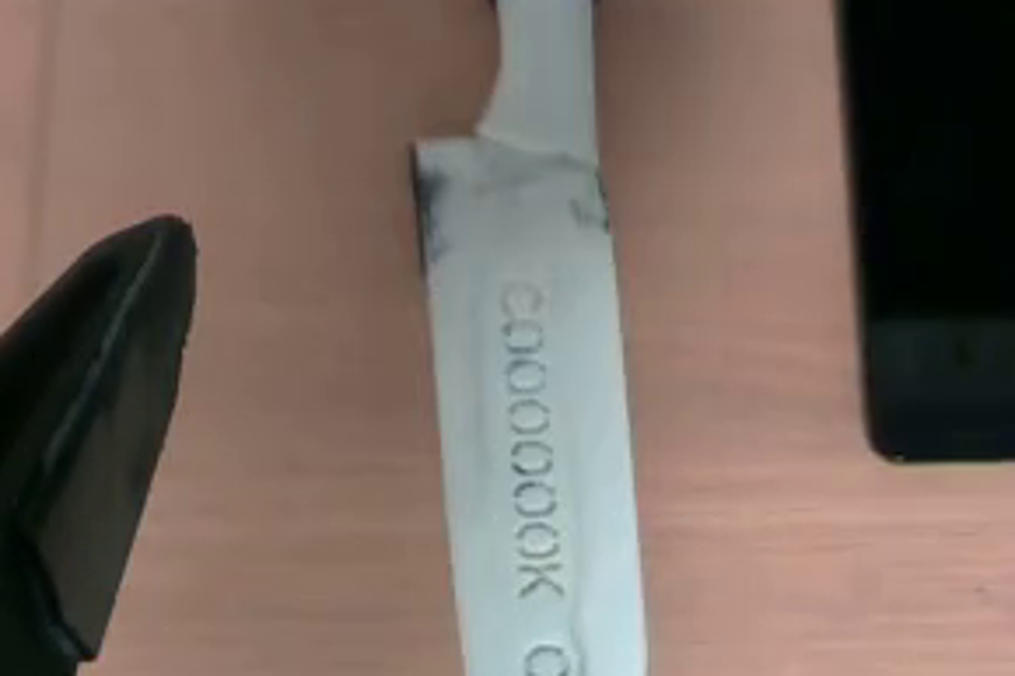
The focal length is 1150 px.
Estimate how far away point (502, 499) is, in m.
0.254
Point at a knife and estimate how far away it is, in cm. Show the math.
Position in the image: (519, 243)
Edges: (428, 285), (613, 273)
Apparent span = sqrt((613 - 428)^2 + (285 - 273)^2) = 185 px
Real span ≈ 4.3 cm
Depth = focal length * real span / apparent span = 1150 * 4.3 / 185 = 26.7 cm
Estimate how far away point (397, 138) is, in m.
0.285
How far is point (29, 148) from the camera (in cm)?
28.5
